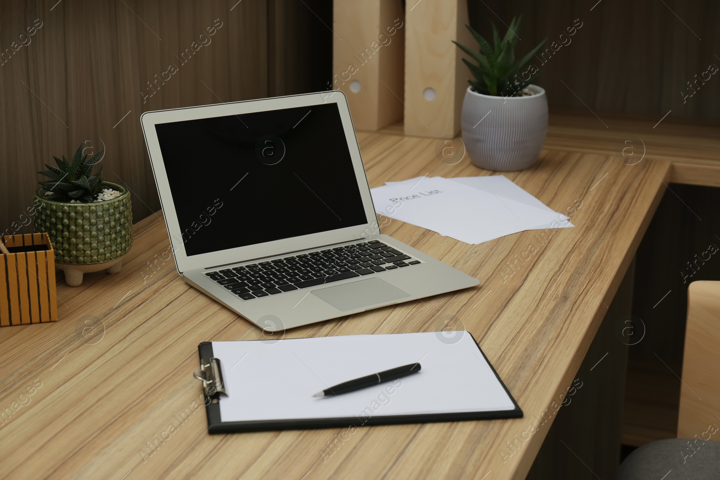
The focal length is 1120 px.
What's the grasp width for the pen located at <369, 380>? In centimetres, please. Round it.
1cm
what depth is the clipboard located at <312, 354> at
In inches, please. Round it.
47in
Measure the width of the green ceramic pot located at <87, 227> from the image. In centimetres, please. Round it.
11cm
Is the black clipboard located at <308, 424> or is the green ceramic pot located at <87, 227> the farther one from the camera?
the green ceramic pot
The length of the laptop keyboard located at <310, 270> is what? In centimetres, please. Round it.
26cm
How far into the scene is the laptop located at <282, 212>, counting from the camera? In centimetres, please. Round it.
145cm
